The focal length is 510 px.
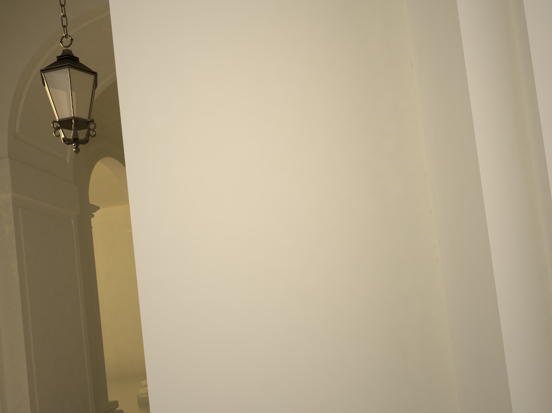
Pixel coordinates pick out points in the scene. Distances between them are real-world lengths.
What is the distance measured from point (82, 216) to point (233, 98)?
8.86 meters

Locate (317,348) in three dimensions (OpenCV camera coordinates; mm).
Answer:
(74, 250, 874)

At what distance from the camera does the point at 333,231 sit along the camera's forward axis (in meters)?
0.91

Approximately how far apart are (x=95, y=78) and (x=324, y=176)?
160 inches

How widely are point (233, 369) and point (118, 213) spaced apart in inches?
794

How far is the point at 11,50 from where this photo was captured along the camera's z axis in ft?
21.5

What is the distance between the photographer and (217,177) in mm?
966

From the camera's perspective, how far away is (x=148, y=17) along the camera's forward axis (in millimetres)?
1050

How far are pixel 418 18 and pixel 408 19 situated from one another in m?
0.11

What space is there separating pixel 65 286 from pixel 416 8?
695 centimetres

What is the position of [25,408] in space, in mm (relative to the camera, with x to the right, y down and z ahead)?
(-2951, 2355, 5670)

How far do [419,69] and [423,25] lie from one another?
0.09 m

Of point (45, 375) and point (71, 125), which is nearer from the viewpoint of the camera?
point (71, 125)

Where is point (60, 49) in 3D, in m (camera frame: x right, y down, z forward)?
(-2.69, -1.93, 6.73)

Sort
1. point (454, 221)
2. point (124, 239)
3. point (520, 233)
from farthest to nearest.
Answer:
point (124, 239), point (454, 221), point (520, 233)

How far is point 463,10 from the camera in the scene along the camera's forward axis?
0.56 meters

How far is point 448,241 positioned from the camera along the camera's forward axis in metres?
0.75

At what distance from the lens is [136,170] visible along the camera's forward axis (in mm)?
997

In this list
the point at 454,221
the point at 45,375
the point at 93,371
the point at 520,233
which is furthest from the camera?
the point at 93,371

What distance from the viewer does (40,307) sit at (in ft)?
20.6

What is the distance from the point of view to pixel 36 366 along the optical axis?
5.94 meters

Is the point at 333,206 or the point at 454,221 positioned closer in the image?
the point at 454,221

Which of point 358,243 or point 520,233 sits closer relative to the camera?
point 520,233
